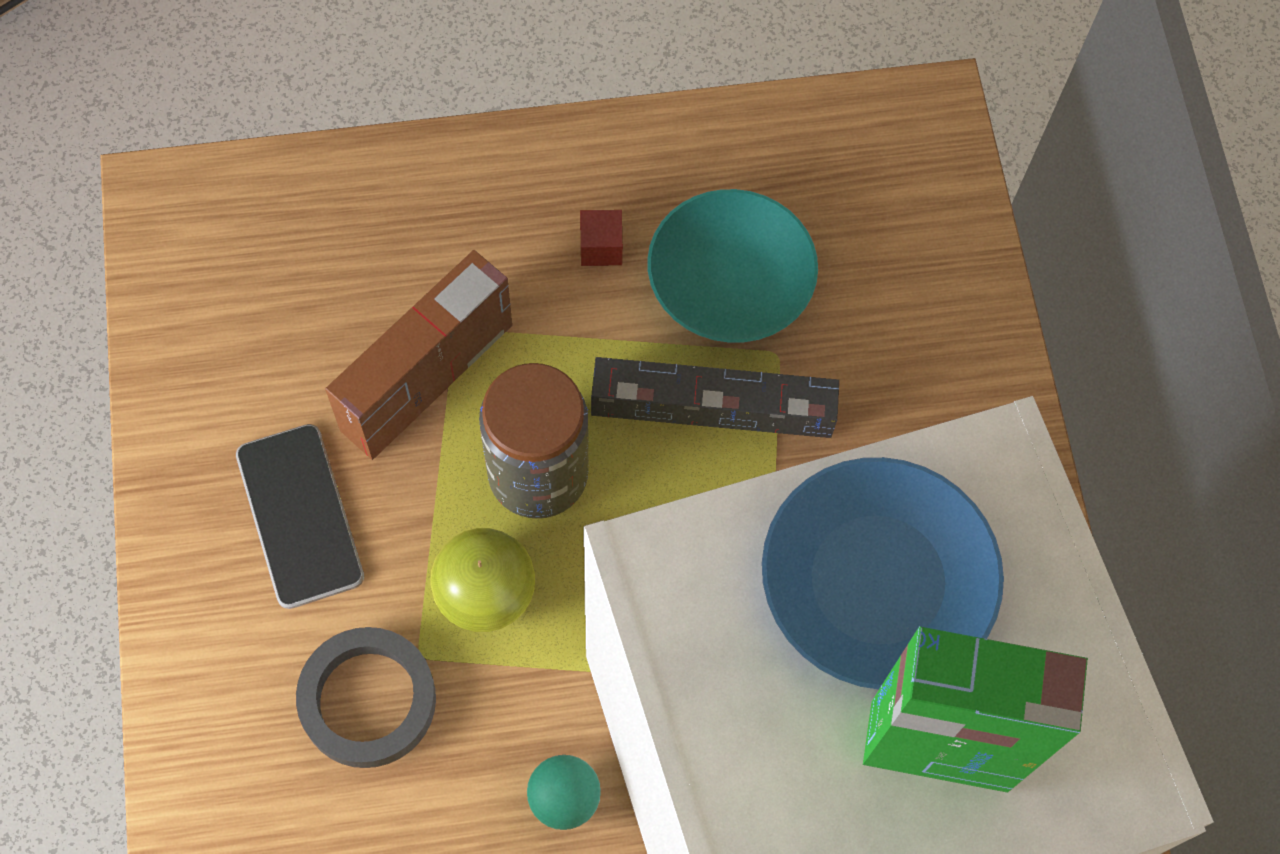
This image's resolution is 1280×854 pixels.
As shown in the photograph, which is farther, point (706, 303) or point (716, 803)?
point (706, 303)

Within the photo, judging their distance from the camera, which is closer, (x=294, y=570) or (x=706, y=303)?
(x=294, y=570)

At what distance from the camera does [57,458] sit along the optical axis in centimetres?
246.9

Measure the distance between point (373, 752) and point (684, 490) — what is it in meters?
0.333

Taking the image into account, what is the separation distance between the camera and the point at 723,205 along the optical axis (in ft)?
5.181

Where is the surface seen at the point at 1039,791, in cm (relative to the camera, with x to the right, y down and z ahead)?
(24.1, 22.0, 108.8)

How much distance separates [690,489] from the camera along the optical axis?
1.505 metres

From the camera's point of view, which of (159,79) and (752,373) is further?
(159,79)

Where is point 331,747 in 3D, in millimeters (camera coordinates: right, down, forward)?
(-239, 248, 1396)

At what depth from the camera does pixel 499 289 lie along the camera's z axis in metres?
1.473

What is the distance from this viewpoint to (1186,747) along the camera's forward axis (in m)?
1.653

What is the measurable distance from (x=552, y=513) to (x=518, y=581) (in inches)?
3.67

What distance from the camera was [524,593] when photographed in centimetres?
141.2

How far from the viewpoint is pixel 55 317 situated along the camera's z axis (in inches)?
100.26

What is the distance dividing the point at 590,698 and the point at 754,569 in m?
0.349

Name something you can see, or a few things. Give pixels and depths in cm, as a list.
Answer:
- box (974,710): 92.6 cm
- plate (878,565): 113.3 cm

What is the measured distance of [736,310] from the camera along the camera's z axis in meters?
1.564

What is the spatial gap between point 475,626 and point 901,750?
46.8cm
